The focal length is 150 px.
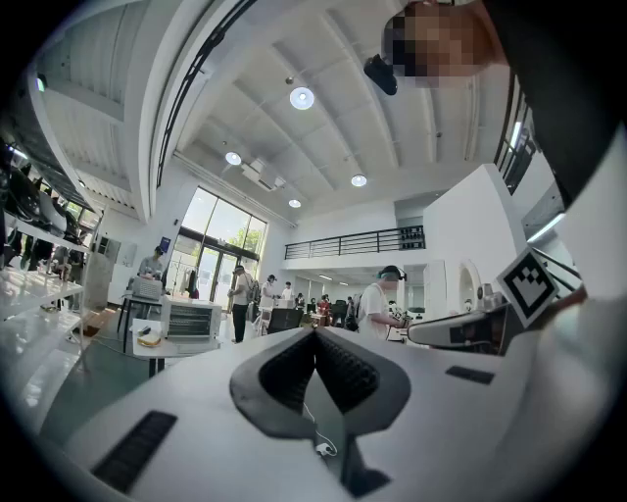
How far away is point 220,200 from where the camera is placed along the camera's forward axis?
5371 mm

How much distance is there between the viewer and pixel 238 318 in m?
2.619

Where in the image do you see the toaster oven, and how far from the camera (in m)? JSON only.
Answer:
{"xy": [191, 318], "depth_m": 0.852}

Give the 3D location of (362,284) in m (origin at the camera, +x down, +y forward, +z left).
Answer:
(1.692, 7.408, -2.618)

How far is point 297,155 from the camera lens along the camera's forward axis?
4856mm

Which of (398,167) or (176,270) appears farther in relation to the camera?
(398,167)

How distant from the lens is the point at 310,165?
17.246ft

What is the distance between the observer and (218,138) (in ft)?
12.994

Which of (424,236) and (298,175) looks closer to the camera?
(424,236)

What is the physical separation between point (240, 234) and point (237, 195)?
1.681 meters

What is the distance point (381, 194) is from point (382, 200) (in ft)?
0.958

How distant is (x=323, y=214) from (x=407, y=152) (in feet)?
14.263

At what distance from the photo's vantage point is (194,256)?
439.1 centimetres

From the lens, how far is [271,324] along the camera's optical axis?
6.502 ft

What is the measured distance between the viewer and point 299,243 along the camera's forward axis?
704.0 centimetres

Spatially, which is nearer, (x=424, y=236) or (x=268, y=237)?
(x=424, y=236)

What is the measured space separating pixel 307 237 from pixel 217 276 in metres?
4.256

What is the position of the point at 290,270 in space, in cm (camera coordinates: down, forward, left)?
(88.9, 737.4, 114.1)
